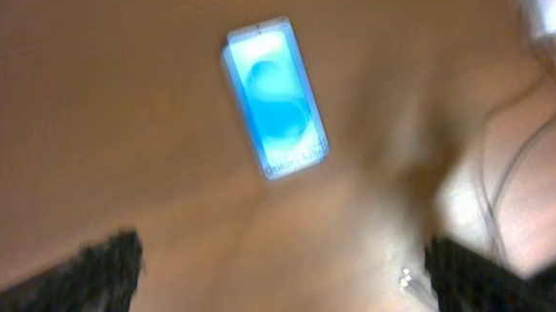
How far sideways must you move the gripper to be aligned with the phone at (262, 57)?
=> 3.0 cm to the left
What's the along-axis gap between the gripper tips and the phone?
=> 28.4 cm
